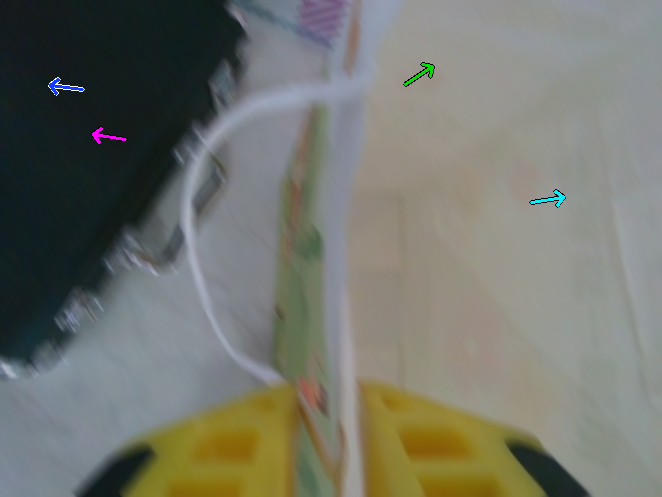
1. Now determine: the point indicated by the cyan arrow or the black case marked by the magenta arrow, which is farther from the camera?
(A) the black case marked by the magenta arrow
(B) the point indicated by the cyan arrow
A
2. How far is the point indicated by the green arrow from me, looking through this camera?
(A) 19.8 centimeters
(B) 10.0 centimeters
A
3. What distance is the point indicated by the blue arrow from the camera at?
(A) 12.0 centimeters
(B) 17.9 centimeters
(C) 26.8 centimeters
C
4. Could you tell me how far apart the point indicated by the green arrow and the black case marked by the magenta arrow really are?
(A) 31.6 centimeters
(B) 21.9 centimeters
B
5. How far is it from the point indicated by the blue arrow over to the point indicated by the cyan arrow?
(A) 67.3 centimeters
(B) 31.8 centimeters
B
